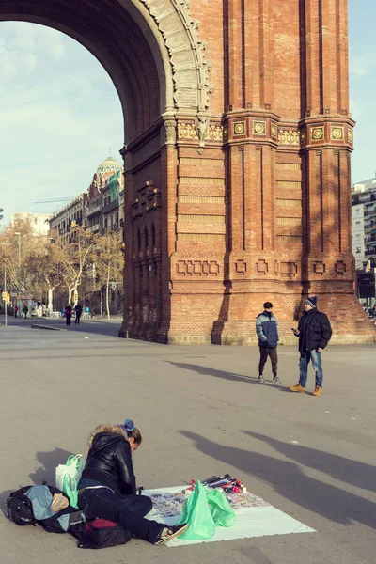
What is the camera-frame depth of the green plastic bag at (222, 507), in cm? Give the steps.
Edges: (213, 488), (228, 527)
True size parallel to the image plane ≈ 30.4 cm
Apparent size = √((228 - 213)² + (527 - 488)²) = 42 px
Focal length ≈ 780 px
Depth = focal length · true size / apparent size = 780 · 30.4 / 42 = 564.6 cm
